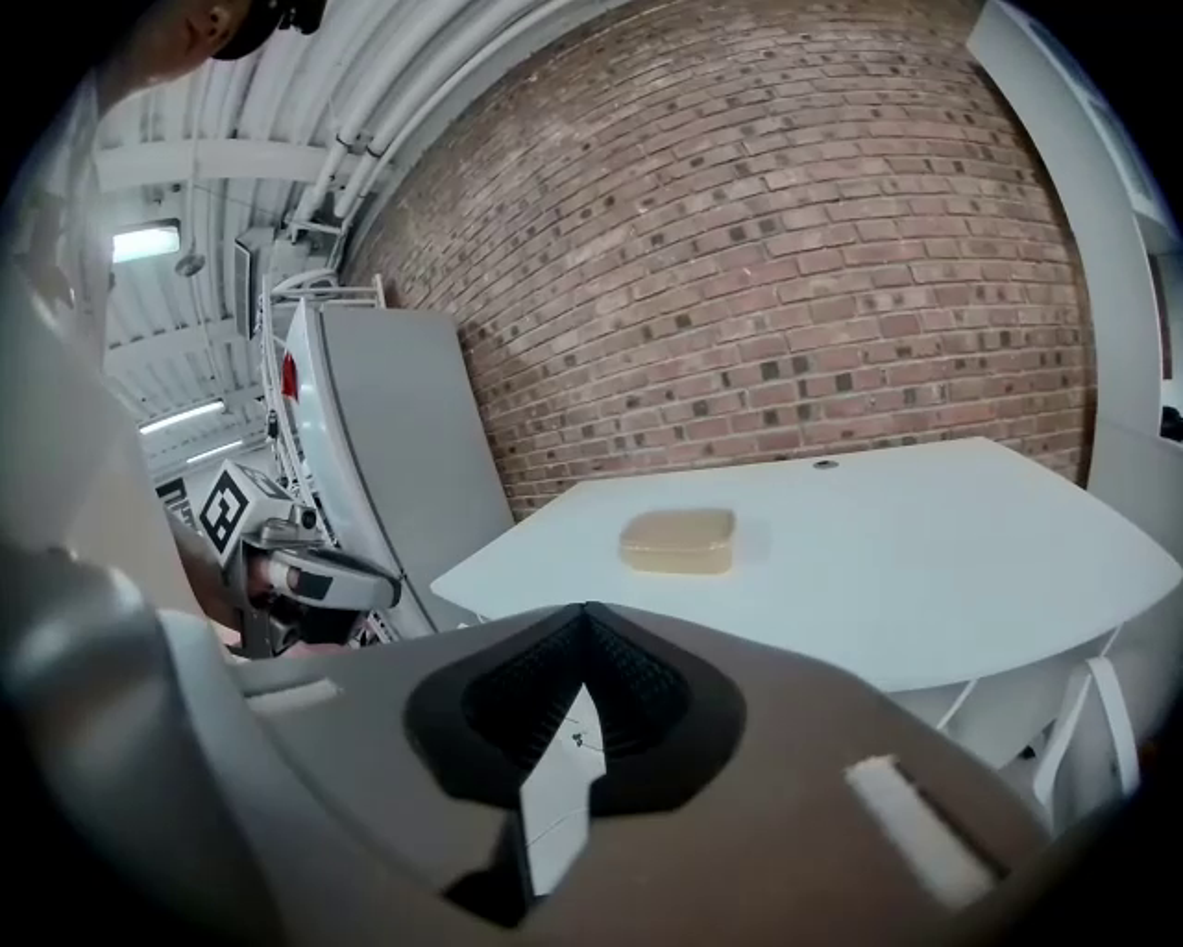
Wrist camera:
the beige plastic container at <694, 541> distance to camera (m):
0.35
